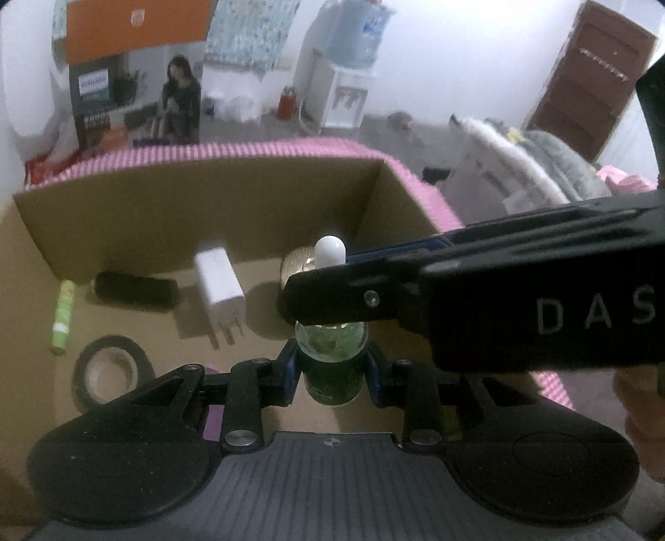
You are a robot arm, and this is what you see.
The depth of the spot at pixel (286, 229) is 10.6 in.
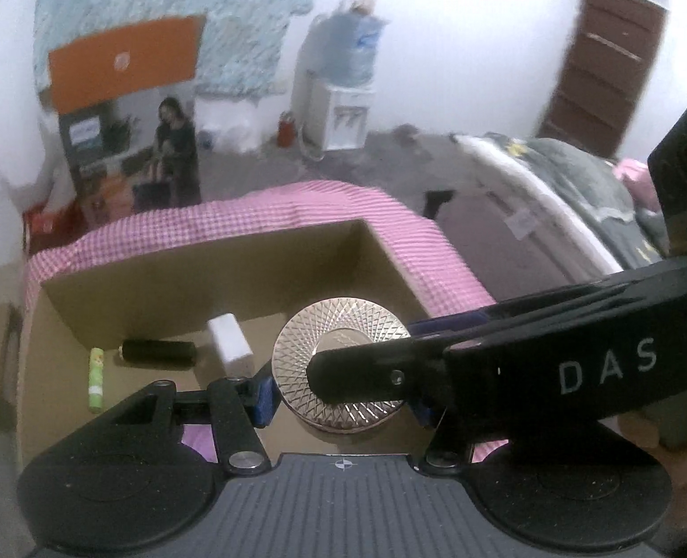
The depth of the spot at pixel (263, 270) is 11.7 in.
